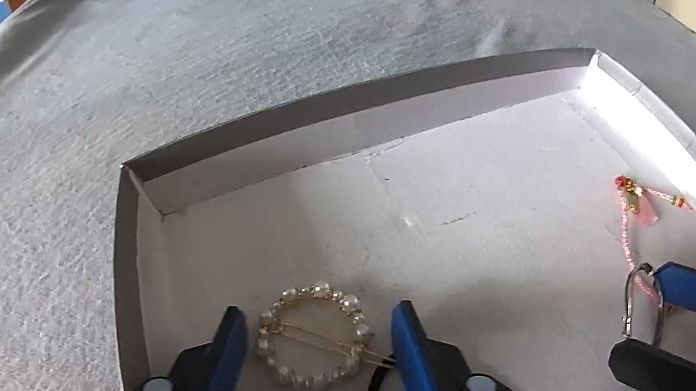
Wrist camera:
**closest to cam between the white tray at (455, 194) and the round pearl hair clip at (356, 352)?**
The round pearl hair clip

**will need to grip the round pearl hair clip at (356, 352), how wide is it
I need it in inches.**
About 1.5 inches

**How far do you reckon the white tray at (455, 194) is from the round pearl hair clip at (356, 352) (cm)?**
About 8.7 centimetres

